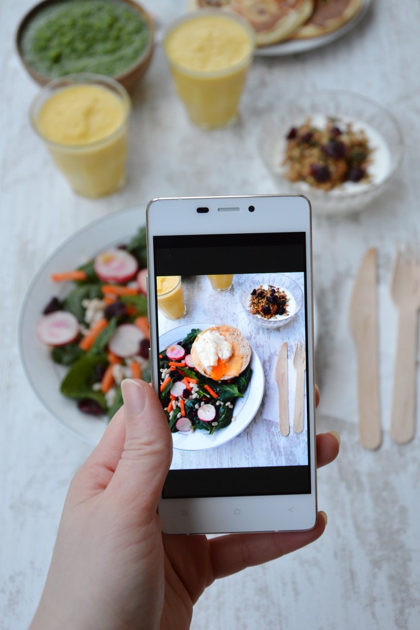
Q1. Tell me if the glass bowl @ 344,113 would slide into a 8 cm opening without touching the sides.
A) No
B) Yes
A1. A

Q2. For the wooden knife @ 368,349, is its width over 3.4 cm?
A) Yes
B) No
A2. B

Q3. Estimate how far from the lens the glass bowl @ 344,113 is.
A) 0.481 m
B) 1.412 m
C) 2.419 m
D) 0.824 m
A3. D

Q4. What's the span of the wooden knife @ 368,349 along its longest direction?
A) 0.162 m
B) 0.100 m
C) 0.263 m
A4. A

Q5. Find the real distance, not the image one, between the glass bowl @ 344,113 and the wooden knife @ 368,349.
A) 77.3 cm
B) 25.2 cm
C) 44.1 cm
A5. B

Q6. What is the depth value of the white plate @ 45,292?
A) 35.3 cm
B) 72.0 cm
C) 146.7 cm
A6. B

